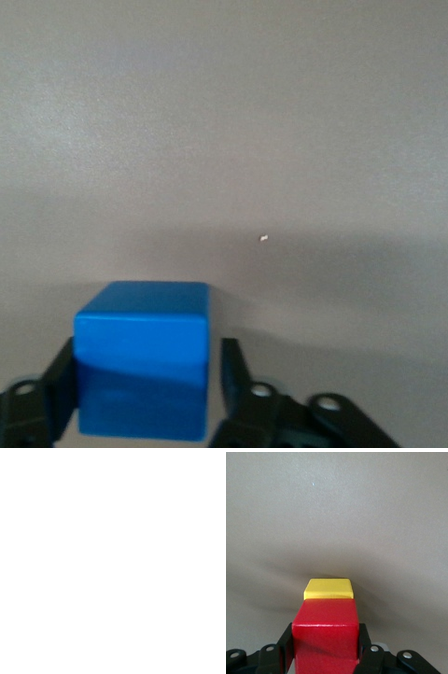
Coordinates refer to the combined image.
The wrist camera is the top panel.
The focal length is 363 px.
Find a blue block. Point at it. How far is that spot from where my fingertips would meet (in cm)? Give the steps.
Where the fingertips would meet: pixel (156, 357), depth ≈ 16.4 cm
Blue block: pixel (143, 358), depth ≈ 12.5 cm
Forward = object depth - fingertip depth = 12.5 - 16.4 = -3.9 cm
Right of the fingertips ≈ -0.2 cm
Down from the fingertips ≈ -1.3 cm
Total distance = sqrt(forward^2 + right^2 + down^2) = sqrt((-3.9)^2 + (-0.2)^2 + (-1.3)^2) = 4.1 cm
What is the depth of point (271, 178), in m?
0.167
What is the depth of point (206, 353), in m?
0.123
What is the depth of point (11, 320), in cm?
18.5
